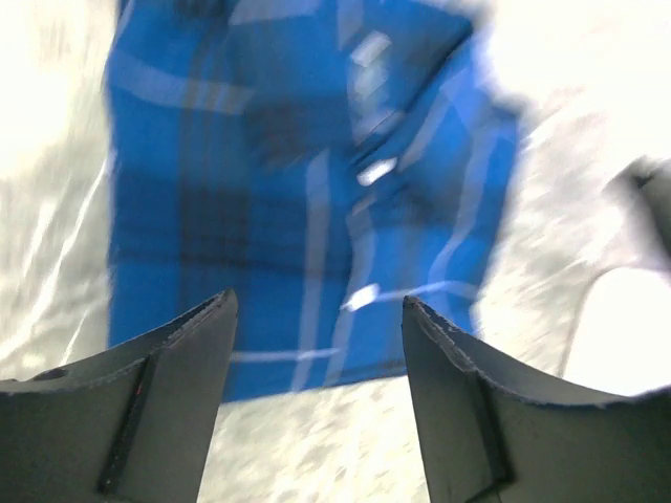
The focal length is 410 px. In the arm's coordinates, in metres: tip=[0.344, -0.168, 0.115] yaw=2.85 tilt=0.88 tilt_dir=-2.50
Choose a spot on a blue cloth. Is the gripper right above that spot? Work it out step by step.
Blue cloth: at (316, 151)
Going straight down, the gripper lands at: (240, 264)
Offset right in the picture ≈ 0.039 m
Offset up in the picture ≈ 0.055 m
Picture right, in the arm's axes = (cos(yaw), sin(yaw)) = (cos(2.85), sin(2.85)) = (-0.958, 0.287)
Picture up, in the arm's axes = (-sin(yaw), cos(yaw)) = (-0.287, -0.958)
Move = offset right × picture right + offset up × picture up = 0.039 × (-0.958, 0.287) + 0.055 × (-0.287, -0.958) = (-0.053, -0.041) m
Goal = tip + move = (0.344, -0.168) + (-0.053, -0.041) = (0.291, -0.209) m
Length of the move = √((-0.053)² + (-0.041)²) = 0.067 m
Lined up (within 0.02 m)? 0.067 ≥ 0.02, so no
